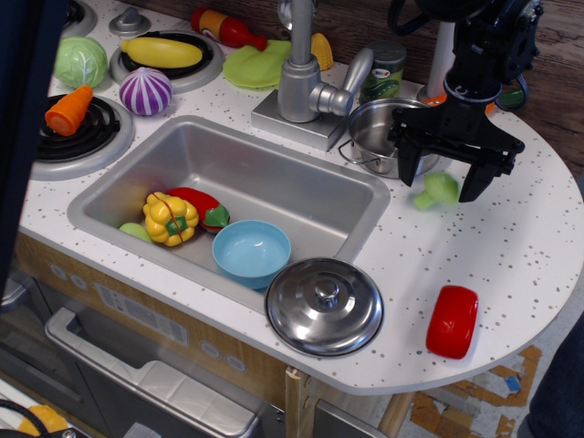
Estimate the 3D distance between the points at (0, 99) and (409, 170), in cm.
37.4
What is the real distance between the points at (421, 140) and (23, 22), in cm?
36.3
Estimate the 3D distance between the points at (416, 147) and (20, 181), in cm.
34.6
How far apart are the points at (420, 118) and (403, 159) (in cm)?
3.7
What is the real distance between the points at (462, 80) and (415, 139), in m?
0.068
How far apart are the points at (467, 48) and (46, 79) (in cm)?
30.4
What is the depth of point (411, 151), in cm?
44.8
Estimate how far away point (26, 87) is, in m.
0.133
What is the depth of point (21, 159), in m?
0.141
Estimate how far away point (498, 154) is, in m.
0.430
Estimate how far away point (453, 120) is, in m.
0.413
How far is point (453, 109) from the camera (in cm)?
40.5
